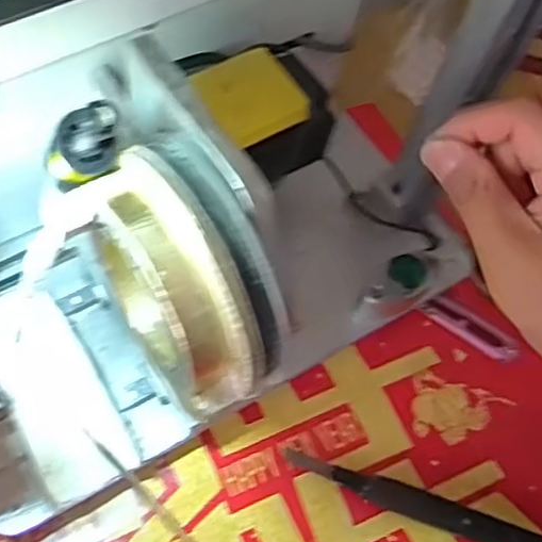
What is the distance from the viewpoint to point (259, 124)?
0.380m

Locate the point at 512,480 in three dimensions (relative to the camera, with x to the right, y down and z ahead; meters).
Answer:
(0.146, 0.129, 0.441)

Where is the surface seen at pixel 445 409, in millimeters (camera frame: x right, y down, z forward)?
(109, 88, 453)

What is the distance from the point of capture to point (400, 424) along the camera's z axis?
1.463 feet

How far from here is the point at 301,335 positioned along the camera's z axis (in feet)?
1.473

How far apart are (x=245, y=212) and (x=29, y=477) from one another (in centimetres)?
21.2

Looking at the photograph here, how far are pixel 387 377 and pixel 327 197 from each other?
0.124 m

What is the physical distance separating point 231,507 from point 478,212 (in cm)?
21.5

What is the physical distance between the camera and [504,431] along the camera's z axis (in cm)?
45.4

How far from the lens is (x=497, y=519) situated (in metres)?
0.422

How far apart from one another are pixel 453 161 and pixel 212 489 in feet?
0.744

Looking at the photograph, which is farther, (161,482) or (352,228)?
(352,228)

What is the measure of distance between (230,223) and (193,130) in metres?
0.043

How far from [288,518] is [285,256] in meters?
0.161

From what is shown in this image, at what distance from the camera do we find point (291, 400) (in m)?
0.440

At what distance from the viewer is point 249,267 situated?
10.38 inches

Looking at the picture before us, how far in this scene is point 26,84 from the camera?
0.406 metres

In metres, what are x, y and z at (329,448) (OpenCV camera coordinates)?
(0.035, 0.109, 0.430)

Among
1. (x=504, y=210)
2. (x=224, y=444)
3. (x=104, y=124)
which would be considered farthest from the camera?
(x=224, y=444)

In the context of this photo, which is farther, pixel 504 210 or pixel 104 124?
pixel 504 210

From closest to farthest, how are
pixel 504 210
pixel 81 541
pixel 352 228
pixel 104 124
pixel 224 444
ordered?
pixel 104 124 → pixel 504 210 → pixel 81 541 → pixel 224 444 → pixel 352 228

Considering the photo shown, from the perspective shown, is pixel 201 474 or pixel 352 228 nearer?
pixel 201 474

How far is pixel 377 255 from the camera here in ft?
1.560
